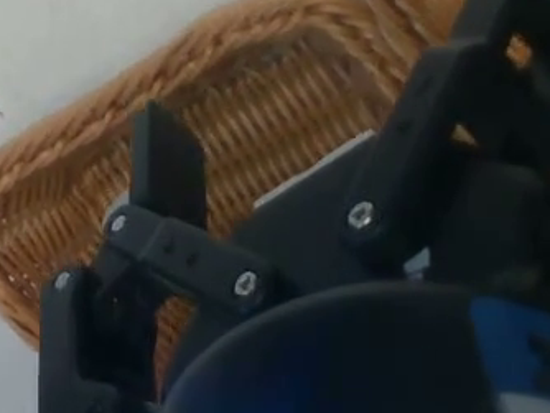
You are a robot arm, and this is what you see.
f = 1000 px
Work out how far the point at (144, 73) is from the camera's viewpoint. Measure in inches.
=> about 13.8 in
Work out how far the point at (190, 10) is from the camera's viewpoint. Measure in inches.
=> about 15.8 in
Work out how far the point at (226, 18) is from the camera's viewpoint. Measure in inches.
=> about 13.3 in
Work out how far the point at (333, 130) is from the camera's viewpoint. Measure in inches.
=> about 16.3 in
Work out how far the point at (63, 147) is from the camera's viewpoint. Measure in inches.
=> about 14.6 in
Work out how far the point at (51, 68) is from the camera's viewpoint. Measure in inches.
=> about 16.6 in
